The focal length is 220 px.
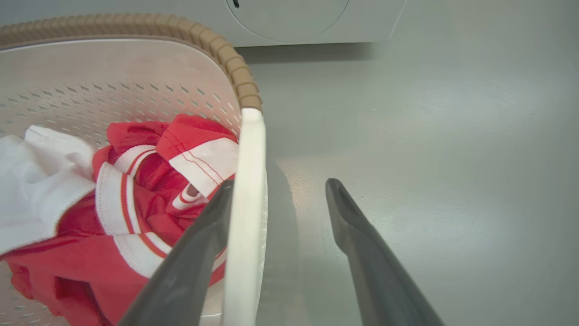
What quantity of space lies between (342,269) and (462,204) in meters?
0.133

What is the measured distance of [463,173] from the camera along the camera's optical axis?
0.220 meters

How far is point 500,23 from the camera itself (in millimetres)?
261

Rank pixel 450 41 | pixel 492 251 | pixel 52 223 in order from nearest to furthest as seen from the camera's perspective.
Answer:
1. pixel 52 223
2. pixel 492 251
3. pixel 450 41

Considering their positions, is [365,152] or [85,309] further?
[365,152]

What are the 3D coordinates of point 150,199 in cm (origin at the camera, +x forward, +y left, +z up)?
(15.2, 9.6, -1.4)

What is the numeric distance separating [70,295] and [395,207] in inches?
10.63

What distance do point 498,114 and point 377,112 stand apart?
131 mm

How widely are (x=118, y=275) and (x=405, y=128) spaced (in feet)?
0.910

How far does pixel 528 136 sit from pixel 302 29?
25.7cm

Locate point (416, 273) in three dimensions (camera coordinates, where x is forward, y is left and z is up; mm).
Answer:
(198, -114, -84)

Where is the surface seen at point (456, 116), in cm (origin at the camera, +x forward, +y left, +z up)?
(23.6, -17.9, 6.9)

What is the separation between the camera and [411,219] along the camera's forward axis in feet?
0.697

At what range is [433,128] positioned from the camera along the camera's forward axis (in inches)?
9.24

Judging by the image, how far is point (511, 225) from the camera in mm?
202

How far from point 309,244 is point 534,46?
0.356 metres

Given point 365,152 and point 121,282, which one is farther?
point 365,152

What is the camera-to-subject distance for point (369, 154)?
0.230 metres

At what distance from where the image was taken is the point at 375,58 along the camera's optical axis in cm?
25.5

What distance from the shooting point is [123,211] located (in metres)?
0.142

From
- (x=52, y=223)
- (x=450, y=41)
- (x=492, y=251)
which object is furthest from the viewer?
(x=450, y=41)

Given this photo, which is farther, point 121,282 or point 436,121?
point 436,121

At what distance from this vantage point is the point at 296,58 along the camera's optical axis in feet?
0.858
